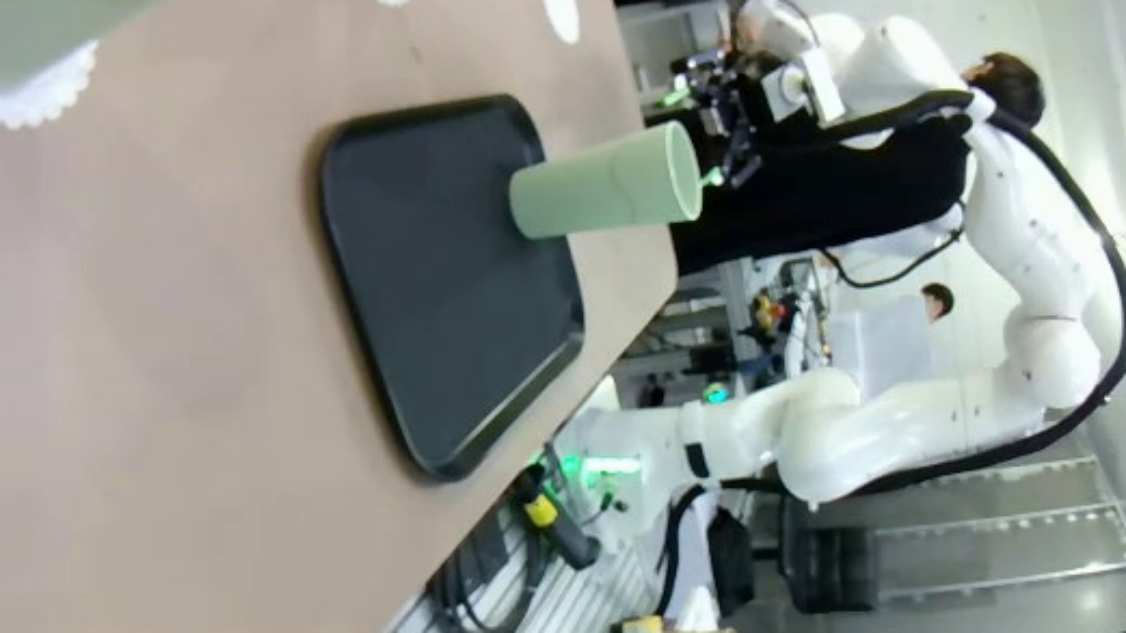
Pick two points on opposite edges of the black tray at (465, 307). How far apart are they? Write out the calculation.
Physical span ≈ 26.3 cm
Opposite edges: (411, 111), (500, 436)
Apparent span = √((500 - 411)² + (436 - 111)²) = 337 px
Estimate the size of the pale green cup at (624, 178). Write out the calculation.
Physical span ≈ 16.7 cm
Opposite edges: (511, 192), (696, 170)
Apparent span = √((696 - 511)² + (192 - 170)²) = 186 px
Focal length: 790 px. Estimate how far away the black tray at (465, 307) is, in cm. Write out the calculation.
Depth = focal length × physical span / apparent span = 790 × 26.3 / 337 = 61.7 cm
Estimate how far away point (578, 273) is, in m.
0.833
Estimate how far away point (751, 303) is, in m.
2.494
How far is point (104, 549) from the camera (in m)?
0.297
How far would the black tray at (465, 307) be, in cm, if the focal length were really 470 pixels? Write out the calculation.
Depth = focal length × physical span / apparent span = 470 × 26.3 / 337 = 36.7 cm
